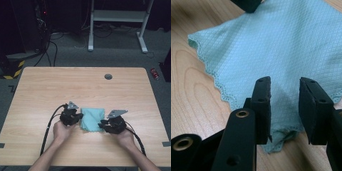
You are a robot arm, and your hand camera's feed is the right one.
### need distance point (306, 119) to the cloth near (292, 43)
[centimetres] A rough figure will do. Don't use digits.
Seven centimetres.

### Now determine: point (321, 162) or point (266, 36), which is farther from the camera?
Point (266, 36).

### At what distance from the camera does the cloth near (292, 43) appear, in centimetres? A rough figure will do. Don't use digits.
Twelve centimetres.

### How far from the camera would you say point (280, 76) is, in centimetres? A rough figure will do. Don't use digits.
Eleven centimetres.

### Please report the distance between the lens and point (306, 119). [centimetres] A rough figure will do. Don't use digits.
Eight centimetres.

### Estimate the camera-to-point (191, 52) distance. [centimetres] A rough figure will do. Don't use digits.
Sixteen centimetres.

